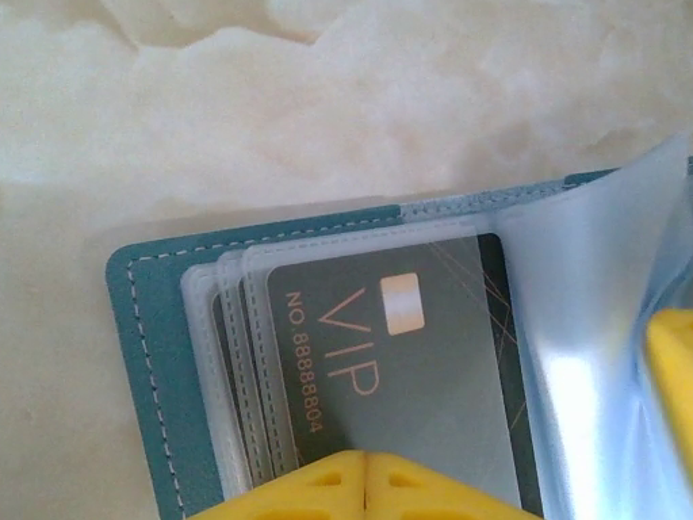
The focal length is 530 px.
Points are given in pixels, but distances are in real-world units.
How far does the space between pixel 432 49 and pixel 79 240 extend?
0.086 m

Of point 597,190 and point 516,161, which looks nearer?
point 597,190

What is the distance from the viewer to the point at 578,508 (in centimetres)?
11.6

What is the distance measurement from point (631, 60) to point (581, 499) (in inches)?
4.80

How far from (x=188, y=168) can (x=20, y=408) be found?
0.049 metres

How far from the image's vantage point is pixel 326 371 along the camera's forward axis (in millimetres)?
97

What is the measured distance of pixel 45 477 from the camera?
0.086 m

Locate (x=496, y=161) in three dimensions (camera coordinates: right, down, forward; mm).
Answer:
(36, -24, 130)

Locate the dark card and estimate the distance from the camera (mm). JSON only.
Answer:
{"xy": [410, 364], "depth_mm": 104}

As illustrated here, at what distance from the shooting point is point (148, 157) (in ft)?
0.319

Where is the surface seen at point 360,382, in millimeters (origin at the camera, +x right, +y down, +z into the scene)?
(3, 23, 99)

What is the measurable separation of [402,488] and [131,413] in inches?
1.92

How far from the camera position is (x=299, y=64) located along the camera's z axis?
11.1cm

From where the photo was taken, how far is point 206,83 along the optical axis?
4.04 inches

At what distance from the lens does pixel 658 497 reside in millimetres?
118

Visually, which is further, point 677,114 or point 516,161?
point 677,114

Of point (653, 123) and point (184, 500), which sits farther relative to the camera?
point (653, 123)

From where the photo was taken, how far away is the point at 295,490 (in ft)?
0.244
